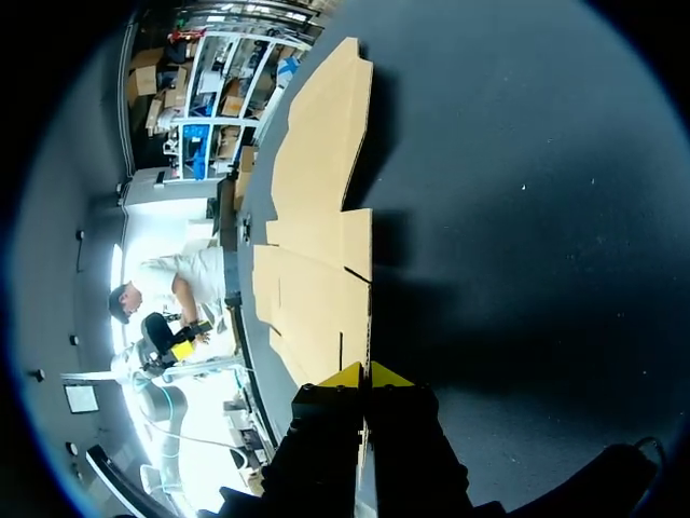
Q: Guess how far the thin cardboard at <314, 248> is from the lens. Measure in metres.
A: 0.190m
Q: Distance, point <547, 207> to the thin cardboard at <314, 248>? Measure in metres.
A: 0.170m
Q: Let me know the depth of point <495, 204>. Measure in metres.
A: 0.082m
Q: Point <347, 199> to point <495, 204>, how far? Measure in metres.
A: 0.110m
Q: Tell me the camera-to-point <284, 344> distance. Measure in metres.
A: 0.313m
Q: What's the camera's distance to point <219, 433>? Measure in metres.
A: 2.074m
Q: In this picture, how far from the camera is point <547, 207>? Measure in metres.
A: 0.064m
